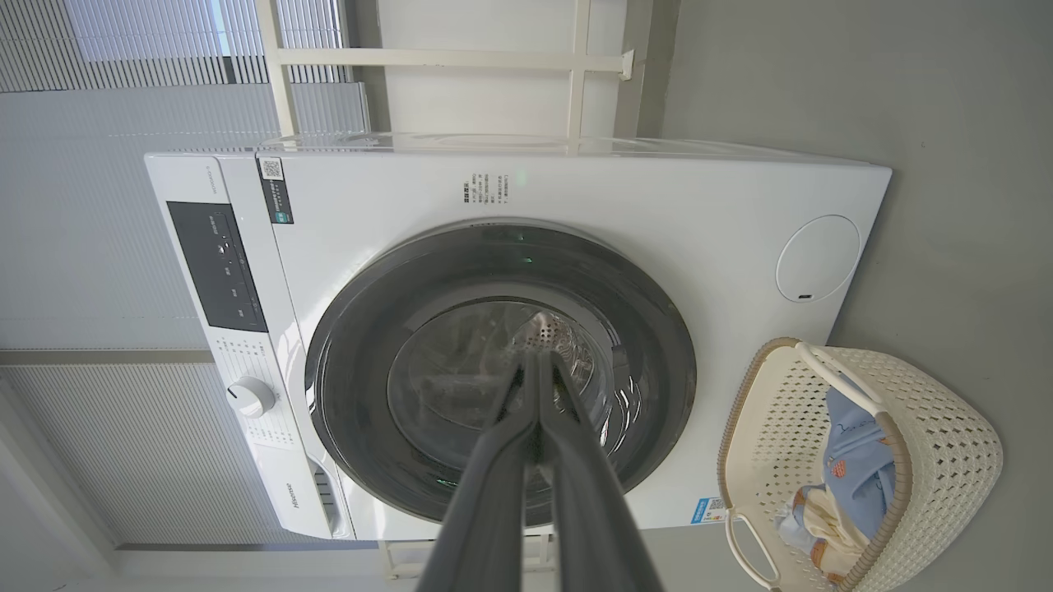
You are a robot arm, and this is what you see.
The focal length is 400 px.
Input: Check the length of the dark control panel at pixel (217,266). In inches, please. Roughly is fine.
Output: My estimate is 6 inches.
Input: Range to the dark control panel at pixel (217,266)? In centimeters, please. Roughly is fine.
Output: Roughly 42 centimeters.
